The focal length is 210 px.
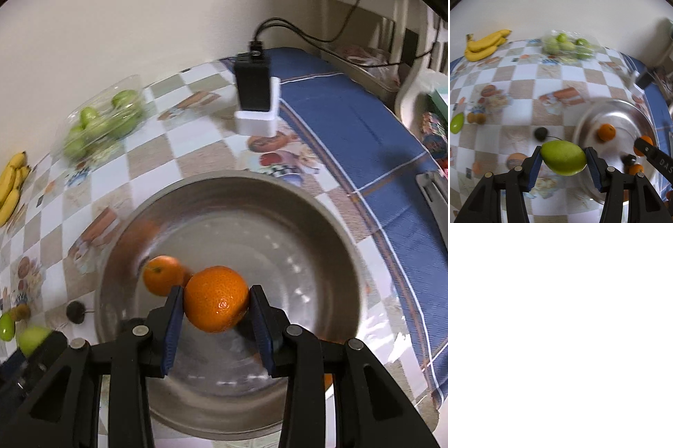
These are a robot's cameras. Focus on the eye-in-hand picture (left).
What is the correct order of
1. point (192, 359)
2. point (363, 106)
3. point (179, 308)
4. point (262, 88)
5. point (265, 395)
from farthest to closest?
point (363, 106), point (262, 88), point (192, 359), point (265, 395), point (179, 308)

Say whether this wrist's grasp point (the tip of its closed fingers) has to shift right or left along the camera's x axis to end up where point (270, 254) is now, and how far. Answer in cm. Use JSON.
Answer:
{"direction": "right", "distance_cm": 4.7}

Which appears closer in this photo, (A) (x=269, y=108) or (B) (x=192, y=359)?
(B) (x=192, y=359)

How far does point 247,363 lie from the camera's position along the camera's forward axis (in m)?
0.152

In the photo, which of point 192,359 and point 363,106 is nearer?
point 192,359

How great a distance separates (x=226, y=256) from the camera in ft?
0.633

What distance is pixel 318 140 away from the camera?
9.04 inches

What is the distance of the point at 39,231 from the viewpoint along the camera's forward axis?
0.260 metres

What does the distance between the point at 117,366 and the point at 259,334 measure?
60 millimetres

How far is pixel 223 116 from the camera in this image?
0.891 ft

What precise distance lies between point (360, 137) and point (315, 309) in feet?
0.738

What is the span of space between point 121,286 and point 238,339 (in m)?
0.122

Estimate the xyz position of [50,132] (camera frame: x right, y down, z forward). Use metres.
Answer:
(-0.395, -0.222, 0.331)

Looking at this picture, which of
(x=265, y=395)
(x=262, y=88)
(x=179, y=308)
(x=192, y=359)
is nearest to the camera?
(x=179, y=308)

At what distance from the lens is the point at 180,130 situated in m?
0.274

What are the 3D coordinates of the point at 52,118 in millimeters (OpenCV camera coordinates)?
(-374, -244, 310)

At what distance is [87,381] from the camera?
44 mm

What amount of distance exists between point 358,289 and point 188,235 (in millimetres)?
160

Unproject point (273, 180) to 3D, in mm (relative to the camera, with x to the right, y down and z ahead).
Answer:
(44, -39, 180)

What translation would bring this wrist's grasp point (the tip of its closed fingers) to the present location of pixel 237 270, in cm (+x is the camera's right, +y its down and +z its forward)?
(1.6, -0.3, 6.0)

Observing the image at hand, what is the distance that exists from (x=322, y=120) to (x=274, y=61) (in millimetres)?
213

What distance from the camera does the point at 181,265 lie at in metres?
0.181

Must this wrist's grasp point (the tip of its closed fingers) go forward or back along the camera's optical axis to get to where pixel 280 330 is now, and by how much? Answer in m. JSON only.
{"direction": "back", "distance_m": 0.053}

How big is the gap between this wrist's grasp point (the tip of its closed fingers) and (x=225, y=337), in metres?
0.066

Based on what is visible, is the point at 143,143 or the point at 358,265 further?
the point at 143,143

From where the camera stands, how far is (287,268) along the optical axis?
17.9cm

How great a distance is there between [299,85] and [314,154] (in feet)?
0.537
